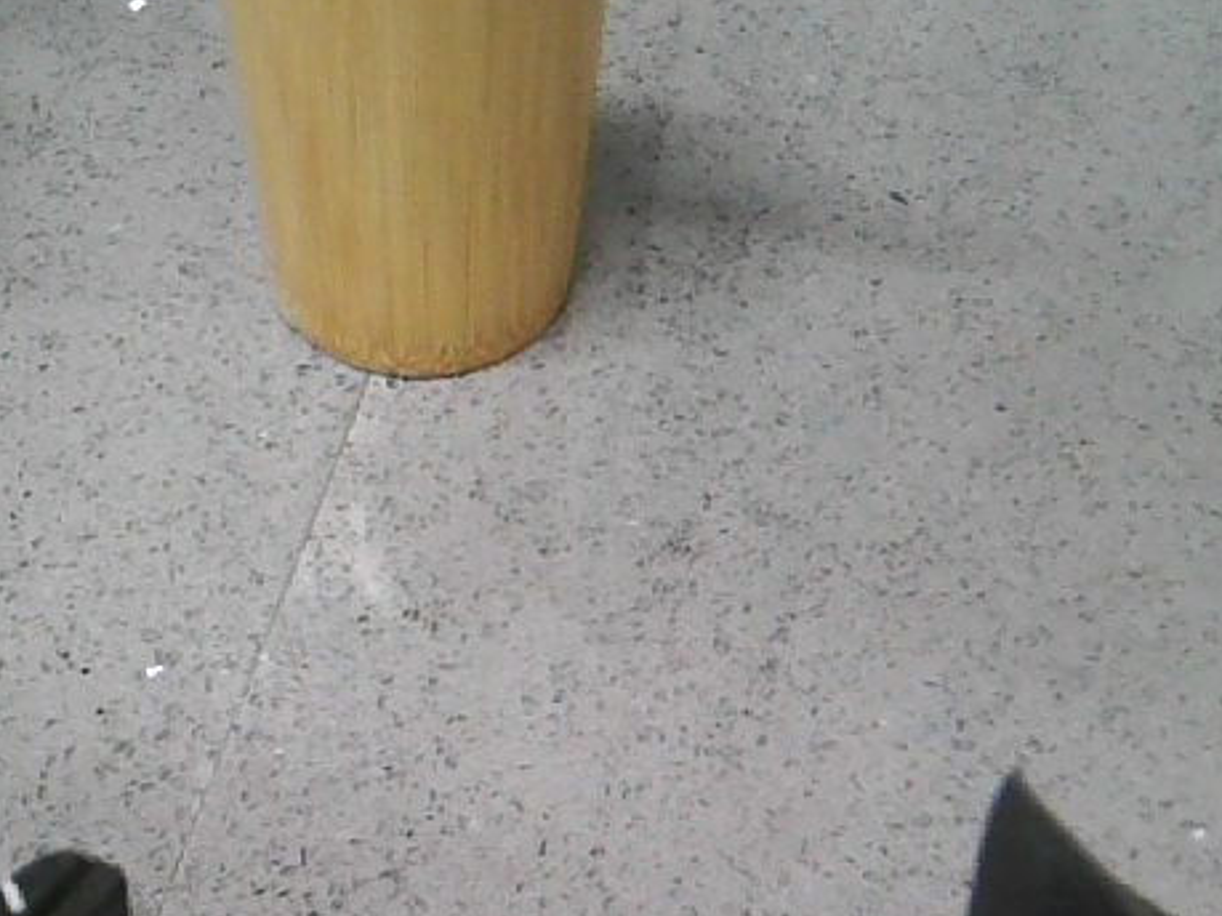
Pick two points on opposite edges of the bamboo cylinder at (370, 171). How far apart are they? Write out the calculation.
Physical span ≈ 7.4 cm
Opposite edges: (254, 171), (584, 171)
Apparent span = 584 - 254 = 330 px
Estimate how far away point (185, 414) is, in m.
0.318
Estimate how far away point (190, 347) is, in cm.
32.9
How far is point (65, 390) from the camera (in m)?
0.320
